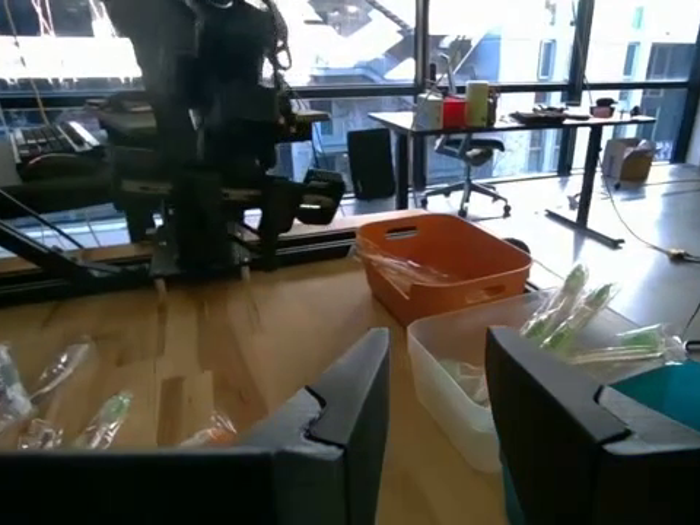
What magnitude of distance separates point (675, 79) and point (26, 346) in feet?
18.010

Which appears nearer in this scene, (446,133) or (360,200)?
(446,133)

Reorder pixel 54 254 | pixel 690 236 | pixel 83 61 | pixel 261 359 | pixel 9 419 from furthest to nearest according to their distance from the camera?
pixel 83 61 → pixel 690 236 → pixel 54 254 → pixel 261 359 → pixel 9 419

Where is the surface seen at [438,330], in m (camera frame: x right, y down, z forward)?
(0.079, 0.060, 0.411)

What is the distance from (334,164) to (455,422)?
11.727 ft

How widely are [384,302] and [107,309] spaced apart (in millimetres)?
330

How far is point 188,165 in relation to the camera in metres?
0.376

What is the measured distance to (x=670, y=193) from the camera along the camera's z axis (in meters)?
3.834

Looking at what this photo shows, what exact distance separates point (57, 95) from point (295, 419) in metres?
3.739

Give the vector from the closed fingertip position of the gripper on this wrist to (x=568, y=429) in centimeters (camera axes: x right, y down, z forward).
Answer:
(0.8, 0.5, -4.4)

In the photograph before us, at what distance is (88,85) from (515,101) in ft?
10.199

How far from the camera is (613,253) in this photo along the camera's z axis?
270.4cm

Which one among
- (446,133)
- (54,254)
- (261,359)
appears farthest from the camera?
(446,133)

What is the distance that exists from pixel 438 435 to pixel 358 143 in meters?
3.132

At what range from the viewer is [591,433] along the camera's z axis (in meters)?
0.058

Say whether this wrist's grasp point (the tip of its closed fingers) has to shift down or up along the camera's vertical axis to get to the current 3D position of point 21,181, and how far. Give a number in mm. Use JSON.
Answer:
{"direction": "up", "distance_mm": 165}

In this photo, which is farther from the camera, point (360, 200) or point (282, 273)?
point (360, 200)

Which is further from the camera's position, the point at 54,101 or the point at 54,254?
the point at 54,101

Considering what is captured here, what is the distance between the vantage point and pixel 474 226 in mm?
578

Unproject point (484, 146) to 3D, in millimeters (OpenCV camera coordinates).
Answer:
(1009, -864, 3428)

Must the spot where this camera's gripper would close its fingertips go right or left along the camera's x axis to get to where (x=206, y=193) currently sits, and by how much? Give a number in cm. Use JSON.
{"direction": "left", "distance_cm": 13.0}

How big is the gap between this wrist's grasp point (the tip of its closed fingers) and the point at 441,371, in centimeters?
25.2

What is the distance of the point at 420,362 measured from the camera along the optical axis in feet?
1.252

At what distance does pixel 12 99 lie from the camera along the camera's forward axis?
10.288ft

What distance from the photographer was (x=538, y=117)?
2462 millimetres

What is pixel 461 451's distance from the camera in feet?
1.136

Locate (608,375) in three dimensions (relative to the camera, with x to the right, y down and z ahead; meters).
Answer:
(0.190, 0.083, 0.328)
